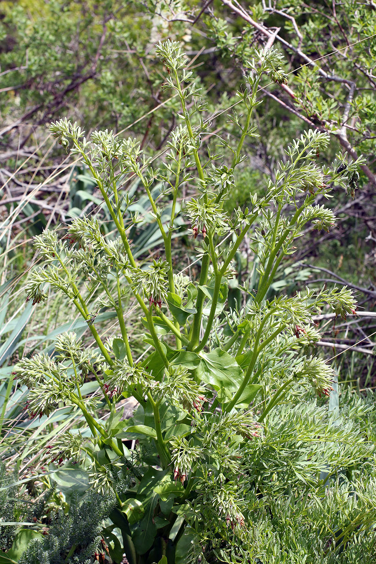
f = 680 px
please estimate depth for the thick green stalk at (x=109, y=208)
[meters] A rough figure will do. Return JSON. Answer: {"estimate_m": 0.70}
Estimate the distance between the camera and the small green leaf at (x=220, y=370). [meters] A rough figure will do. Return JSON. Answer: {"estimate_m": 0.73}
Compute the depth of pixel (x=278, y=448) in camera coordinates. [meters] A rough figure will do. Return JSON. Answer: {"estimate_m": 0.76}
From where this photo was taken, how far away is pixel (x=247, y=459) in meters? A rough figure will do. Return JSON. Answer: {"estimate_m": 0.79}
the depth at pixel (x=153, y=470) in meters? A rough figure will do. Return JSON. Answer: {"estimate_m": 0.77}
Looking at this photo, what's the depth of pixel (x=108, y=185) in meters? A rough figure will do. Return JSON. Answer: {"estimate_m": 0.69}
